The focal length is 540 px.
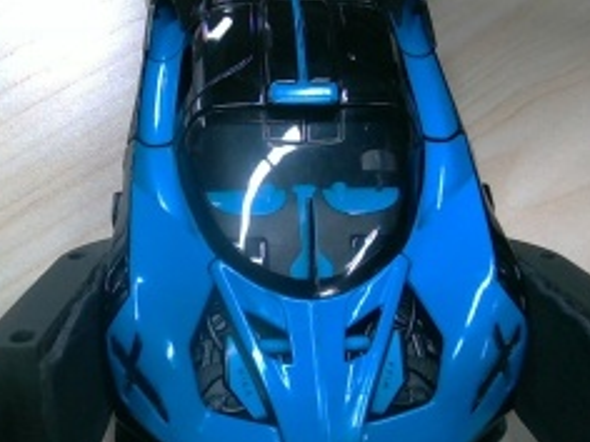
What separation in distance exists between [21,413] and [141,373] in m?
0.016

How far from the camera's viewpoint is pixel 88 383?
72mm

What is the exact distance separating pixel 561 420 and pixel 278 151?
0.179 feet

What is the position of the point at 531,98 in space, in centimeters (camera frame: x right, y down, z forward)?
(6.1, -3.2, 14.8)

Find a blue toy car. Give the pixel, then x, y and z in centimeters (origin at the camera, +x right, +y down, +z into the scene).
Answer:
[311,250], at (0.2, 0.4, 7.9)

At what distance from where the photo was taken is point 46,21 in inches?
6.02

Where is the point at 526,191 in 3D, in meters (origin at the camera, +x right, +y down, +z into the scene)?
(0.054, -0.007, 0.131)

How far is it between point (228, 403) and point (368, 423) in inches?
0.74

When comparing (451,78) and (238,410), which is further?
(451,78)

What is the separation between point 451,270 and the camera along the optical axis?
0.262ft

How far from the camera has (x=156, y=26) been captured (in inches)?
3.86

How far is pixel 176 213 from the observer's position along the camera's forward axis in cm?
8.1

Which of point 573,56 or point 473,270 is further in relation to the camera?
point 573,56

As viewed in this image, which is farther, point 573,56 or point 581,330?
point 573,56

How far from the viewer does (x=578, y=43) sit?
160mm

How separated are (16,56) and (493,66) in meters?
0.131

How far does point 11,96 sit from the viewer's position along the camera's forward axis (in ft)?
0.450

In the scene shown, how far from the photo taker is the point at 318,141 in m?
0.084
